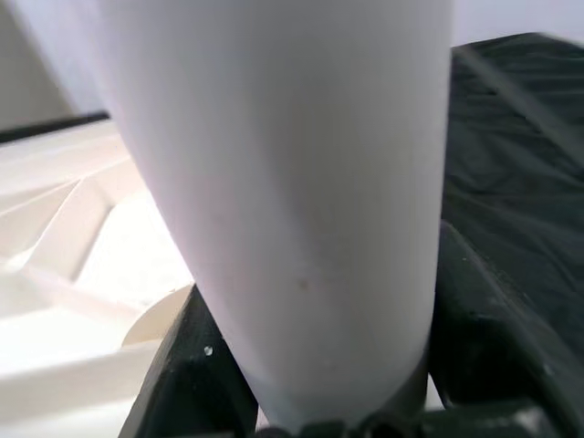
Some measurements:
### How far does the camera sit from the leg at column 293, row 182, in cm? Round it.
5 centimeters

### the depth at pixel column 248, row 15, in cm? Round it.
4 centimeters

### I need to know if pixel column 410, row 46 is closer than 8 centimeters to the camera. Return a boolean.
True

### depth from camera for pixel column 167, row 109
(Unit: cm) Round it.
5 centimeters

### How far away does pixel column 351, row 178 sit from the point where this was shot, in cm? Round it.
5 centimeters

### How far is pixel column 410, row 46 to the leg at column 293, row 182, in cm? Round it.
2 centimeters

